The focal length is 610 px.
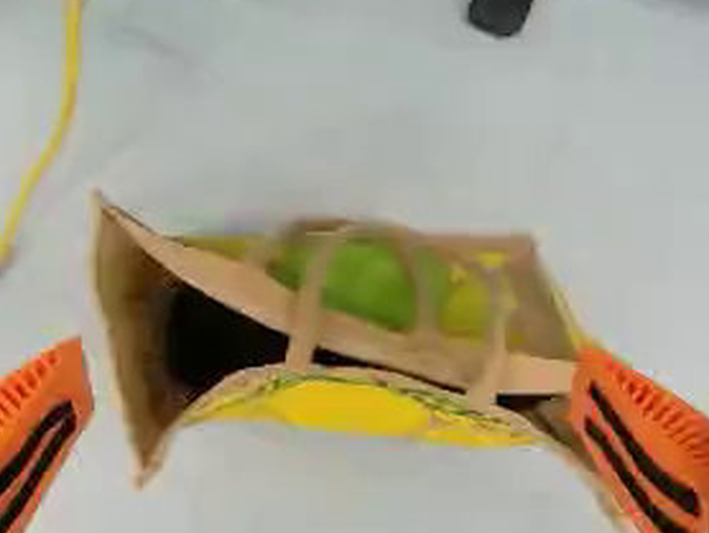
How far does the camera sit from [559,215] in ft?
2.408

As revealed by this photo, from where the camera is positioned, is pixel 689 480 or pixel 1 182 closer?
pixel 689 480

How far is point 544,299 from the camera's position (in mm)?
610

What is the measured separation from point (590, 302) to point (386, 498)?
33.5 cm

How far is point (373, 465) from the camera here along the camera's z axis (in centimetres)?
74.5

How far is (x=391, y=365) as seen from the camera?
469 millimetres

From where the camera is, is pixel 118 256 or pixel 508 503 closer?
pixel 118 256

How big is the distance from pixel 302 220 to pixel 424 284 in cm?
23.0

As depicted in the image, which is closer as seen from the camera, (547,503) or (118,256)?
(118,256)

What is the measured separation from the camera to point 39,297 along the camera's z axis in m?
0.759

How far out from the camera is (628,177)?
730 millimetres

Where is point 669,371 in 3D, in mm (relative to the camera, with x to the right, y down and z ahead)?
(364, 120, 730)

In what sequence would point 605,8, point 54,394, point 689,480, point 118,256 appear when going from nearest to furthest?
1. point 689,480
2. point 54,394
3. point 118,256
4. point 605,8

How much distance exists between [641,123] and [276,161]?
43.8 cm

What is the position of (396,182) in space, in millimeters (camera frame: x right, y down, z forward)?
(51, -104, 742)

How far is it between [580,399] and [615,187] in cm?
61.2

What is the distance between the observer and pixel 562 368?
0.456 metres

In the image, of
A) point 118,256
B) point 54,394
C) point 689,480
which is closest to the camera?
point 689,480

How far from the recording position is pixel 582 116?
0.731m

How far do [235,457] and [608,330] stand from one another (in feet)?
1.538

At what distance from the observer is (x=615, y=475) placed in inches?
6.38

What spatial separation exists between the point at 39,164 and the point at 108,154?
0.091 m

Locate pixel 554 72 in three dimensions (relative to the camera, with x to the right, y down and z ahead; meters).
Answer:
(0.241, -0.234, 0.732)
